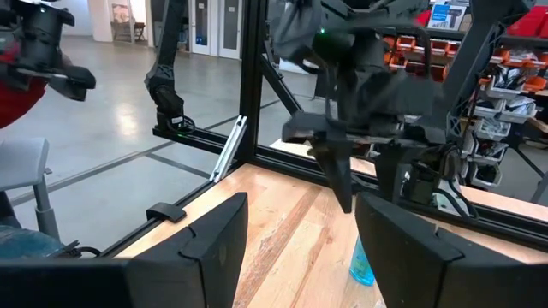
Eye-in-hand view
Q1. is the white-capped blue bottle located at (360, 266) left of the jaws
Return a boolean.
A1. false

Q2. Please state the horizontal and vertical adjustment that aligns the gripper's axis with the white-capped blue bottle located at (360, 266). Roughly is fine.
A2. 10 centimeters to the right, 21 centimeters down

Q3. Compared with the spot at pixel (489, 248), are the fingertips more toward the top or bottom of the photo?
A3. top

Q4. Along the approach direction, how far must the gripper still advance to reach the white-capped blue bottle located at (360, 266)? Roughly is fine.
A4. 19 centimeters

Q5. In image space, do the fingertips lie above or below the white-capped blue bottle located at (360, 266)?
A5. above

